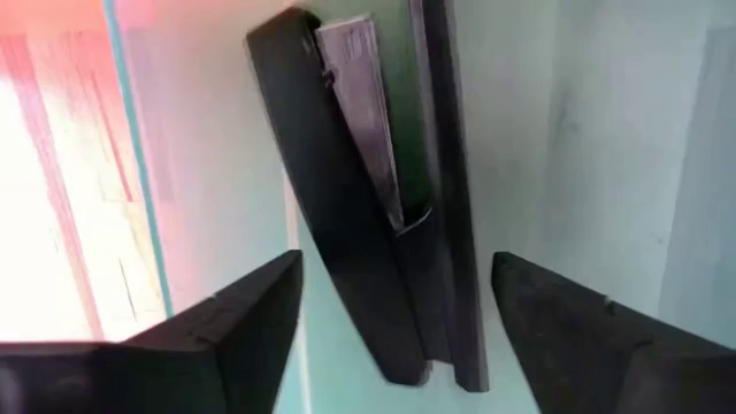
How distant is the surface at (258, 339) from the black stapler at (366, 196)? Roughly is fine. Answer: Roughly 46 mm
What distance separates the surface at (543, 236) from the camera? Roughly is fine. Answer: Roughly 132 mm
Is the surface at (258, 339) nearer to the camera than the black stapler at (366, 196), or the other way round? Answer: The surface at (258, 339)
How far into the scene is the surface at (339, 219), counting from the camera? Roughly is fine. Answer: Roughly 102 mm
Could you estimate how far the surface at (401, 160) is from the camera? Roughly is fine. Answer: Roughly 99 mm
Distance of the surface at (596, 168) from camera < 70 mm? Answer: No
